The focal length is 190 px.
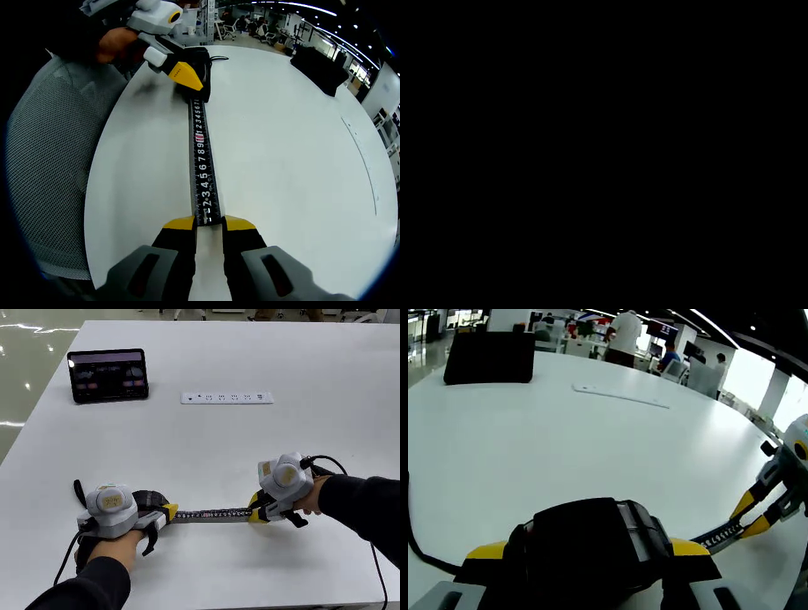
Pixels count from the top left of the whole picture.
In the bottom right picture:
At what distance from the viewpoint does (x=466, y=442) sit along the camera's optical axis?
0.182m

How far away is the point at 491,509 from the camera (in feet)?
0.447

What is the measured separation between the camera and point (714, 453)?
351mm

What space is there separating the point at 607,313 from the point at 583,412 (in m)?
6.877

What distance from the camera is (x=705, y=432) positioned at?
1.424 feet

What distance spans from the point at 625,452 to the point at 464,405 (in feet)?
0.909

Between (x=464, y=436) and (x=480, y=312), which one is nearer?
(x=464, y=436)

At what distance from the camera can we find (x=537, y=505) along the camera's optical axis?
157 millimetres

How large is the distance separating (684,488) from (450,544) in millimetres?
265

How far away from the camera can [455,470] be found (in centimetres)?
14.9

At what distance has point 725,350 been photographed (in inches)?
187.68

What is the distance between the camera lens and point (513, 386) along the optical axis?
33.1cm

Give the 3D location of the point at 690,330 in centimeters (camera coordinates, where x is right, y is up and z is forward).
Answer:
(309.3, 457.9, 510.1)

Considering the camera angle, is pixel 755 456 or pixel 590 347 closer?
pixel 755 456

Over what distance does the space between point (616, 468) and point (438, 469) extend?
21.1 cm

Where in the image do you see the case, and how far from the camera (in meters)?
(589, 553), 0.062 meters

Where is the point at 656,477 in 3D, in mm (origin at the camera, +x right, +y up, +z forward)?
(64, -23, 237)

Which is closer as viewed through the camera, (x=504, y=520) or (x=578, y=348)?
(x=504, y=520)
